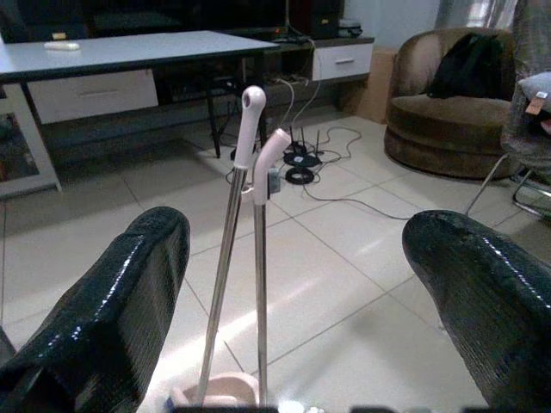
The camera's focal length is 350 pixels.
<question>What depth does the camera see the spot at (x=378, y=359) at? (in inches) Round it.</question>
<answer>37</answer>
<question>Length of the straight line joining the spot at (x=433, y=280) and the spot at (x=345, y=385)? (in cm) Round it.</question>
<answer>93</answer>
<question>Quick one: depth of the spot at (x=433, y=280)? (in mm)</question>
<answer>92</answer>
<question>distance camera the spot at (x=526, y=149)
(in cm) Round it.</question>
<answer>122</answer>
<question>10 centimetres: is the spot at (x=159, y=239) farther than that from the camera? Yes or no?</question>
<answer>No</answer>
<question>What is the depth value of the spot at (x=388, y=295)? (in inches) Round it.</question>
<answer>45</answer>
